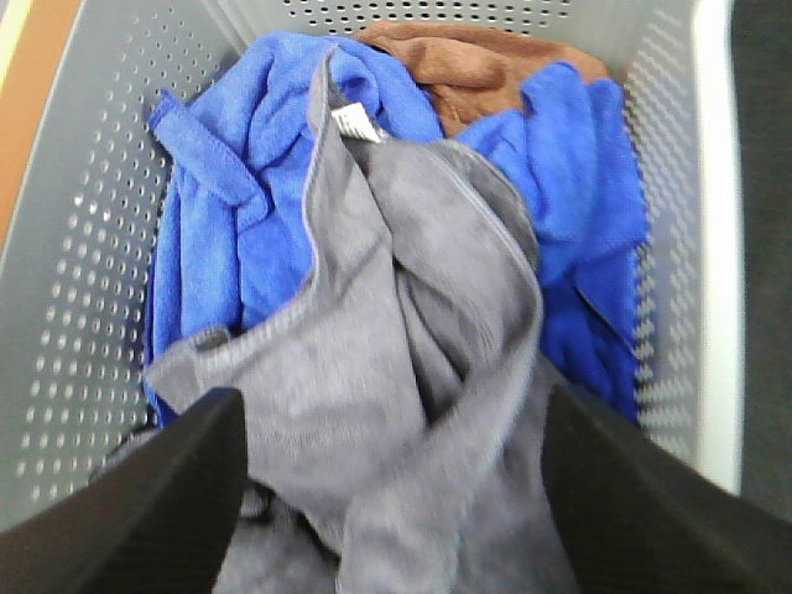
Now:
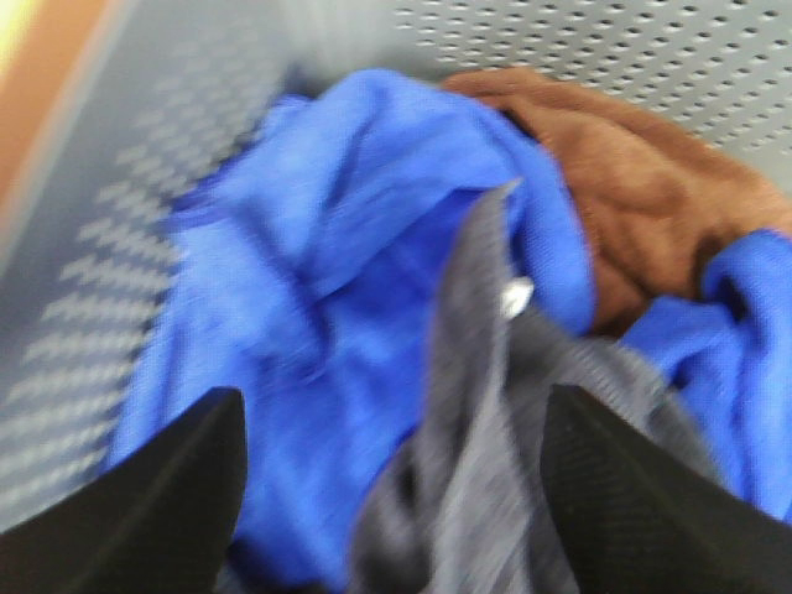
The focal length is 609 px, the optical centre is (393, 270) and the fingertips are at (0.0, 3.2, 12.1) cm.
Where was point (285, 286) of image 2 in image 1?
[226, 152]
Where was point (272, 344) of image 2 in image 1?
[231, 193]
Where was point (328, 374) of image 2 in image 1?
[273, 210]
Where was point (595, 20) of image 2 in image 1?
out of view
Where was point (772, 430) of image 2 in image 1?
[553, 162]
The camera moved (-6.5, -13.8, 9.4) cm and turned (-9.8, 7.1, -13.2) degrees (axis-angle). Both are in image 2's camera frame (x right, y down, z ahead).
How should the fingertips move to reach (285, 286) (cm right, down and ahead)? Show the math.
Same point in image 1: (226, 152)
Lens distortion: small
Corrected for the turn = (226, 152) rotated by (9.8, -7.1, 13.2) degrees = (178, -16)
Disparity in y = -16 − 286 = -302 px
Pixels from centre = -16 − 270 = -286 px
Depth = (focal length × move down − pixels from centre × move ahead) ÷ disparity = (609 × (-13.8) − (-286) × 9.4) ÷ (-302) = (-8404.2 − (-2688.4)) ÷ (-302) = -5715.8 ÷ (-302) = 18.9 cm
Right of the camera = (x − centre x) × depth ÷ focal length = (285 − 393) × 18.9 ÷ 609 = -3.4 cm
Down from the camera = (y − centre y) × depth ÷ focal length = (286 − 270) × 18.9 ÷ 609 = 0.5 cm
From the fingertips = (right, down, depth) − fingertips = (-3.4, 0.5, 18.9) − (0.0, 3.2, 12.1) = (-3.4, -2.7, 6.8) cm
Would closing now pinch that exact spot? no
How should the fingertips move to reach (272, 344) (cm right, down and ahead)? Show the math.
Same point in image 1: (231, 193)
Lens distortion: small
Corrected for the turn = (231, 193) rotated by (9.8, -7.1, 13.2) degrees = (175, 31)
Disparity in y = 31 − 344 = -313 px
Pixels from centre = 31 − 270 = -239 px
Depth = (focal length × move down − pixels from centre × move ahead) ÷ disparity = (609 × (-13.8) − (-239) × 9.4) ÷ (-313) = (-8404.2 − (-2246.6)) ÷ (-313) = -6157.6 ÷ (-313) = 19.7 cm
Right of the camera = (x − centre x) × depth ÷ focal length = (272 − 393) × 19.7 ÷ 609 = -3.9 cm
Down from the camera = (y − centre y) × depth ÷ focal length = (344 − 270) × 19.7 ÷ 609 = 2.4 cm
From the fingertips = (right, down, depth) − fingertips = (-3.9, 2.4, 19.7) − (0.0, 3.2, 12.1) = (-3.9, -0.8, 7.6) cm
Would closing now pinch that exact spot? no
